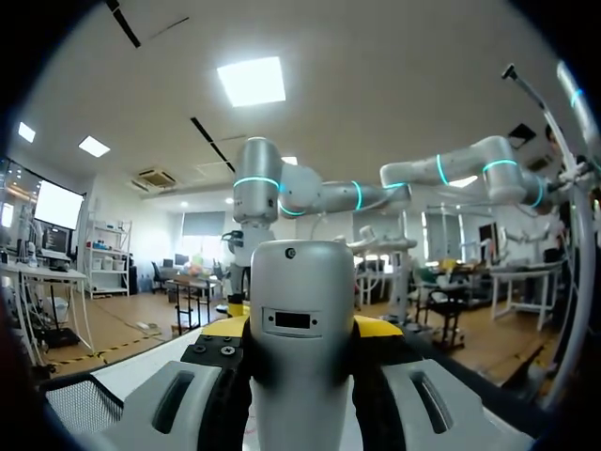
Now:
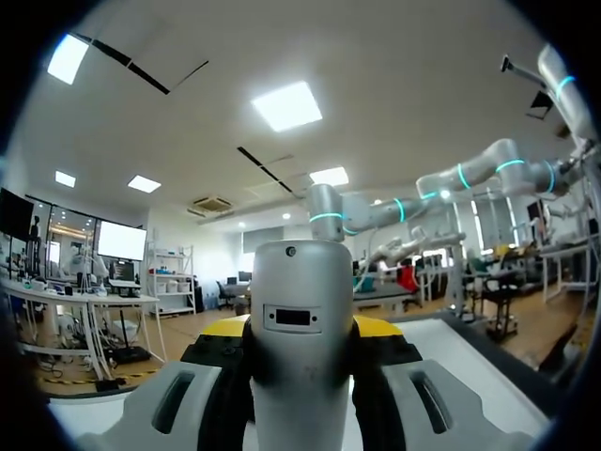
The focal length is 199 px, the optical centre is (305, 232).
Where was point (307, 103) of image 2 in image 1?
[274, 81]
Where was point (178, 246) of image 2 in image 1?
[118, 220]
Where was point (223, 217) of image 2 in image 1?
[166, 194]
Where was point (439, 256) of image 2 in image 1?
[383, 262]
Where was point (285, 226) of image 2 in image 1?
[227, 212]
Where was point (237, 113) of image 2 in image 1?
[199, 79]
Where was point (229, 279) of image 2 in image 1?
[165, 261]
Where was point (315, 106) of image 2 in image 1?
[282, 86]
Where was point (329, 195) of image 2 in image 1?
[266, 154]
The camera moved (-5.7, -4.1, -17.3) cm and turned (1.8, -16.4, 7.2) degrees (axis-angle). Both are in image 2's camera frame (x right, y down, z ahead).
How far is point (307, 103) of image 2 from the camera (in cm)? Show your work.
Match in image 1: (274, 81)
Lens distortion: too large to triangulate
Depth by eye ≈ 173.6 cm
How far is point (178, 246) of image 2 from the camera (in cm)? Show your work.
Match in image 1: (118, 220)
Lens distortion: too large to triangulate
Depth by eye ≈ 439.2 cm
